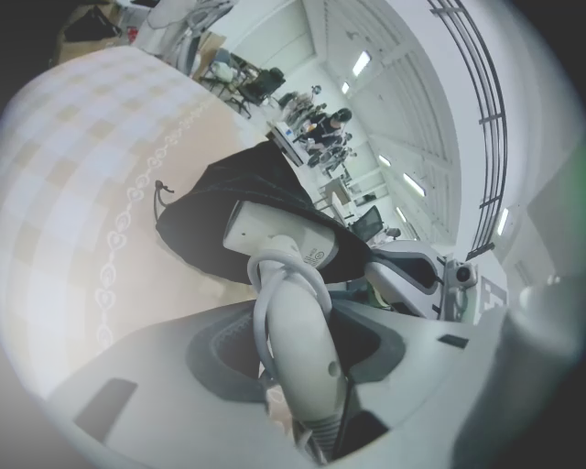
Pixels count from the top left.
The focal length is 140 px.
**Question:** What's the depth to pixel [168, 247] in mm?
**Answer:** About 109mm.

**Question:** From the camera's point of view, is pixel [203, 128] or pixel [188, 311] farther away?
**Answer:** Pixel [203, 128].

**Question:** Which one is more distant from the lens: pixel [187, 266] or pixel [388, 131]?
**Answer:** Pixel [388, 131].

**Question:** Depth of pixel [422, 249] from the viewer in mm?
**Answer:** About 125mm.

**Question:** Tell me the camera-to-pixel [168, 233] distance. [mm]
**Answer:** About 109mm.

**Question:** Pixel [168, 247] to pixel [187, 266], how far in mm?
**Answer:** About 26mm.

